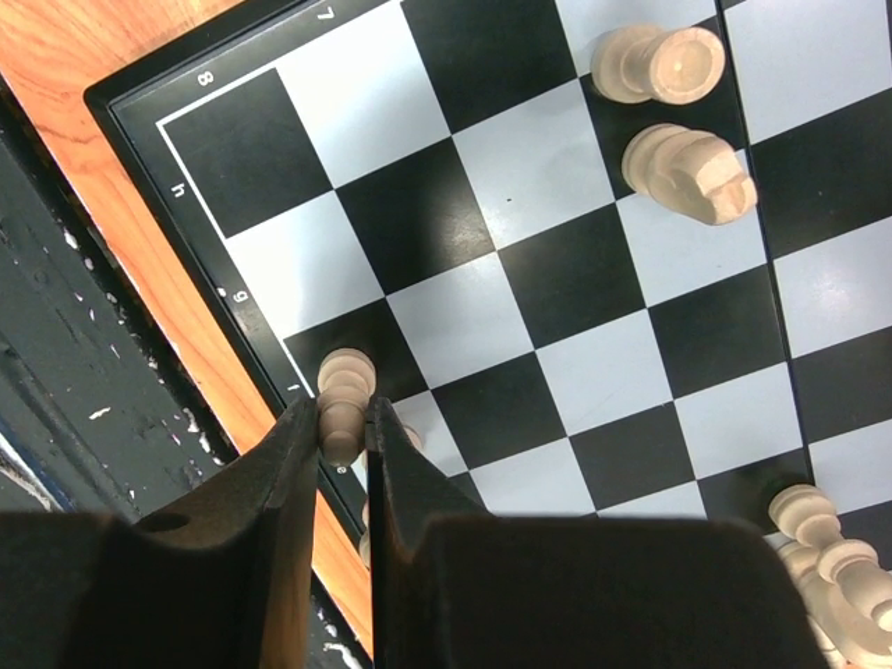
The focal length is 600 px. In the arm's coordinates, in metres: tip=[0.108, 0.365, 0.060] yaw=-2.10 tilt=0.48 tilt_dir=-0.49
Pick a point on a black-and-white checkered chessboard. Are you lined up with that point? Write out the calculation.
Black-and-white checkered chessboard: at (379, 149)
Spot straight below the gripper: (347, 384)
Error right in the picture ≈ 0.008 m
Error up in the picture ≈ 0.060 m
Picture right, in the arm's axes = (cos(yaw), sin(yaw)) = (cos(-2.10), sin(-2.10)) = (-0.505, -0.863)
Picture up, in the arm's axes = (-sin(yaw), cos(yaw)) = (0.863, -0.505)
Move = error right × picture right + error up × picture up = 0.008 × (-0.505, -0.863) + 0.060 × (0.863, -0.505) = (0.048, -0.037) m
Goal = tip + move = (0.108, 0.365) + (0.048, -0.037) = (0.156, 0.328) m
Distance to move = √(0.048² + (-0.037)²) = 0.061 m
Lined up (within 0.02 m)? 0.061 ≥ 0.02, so no
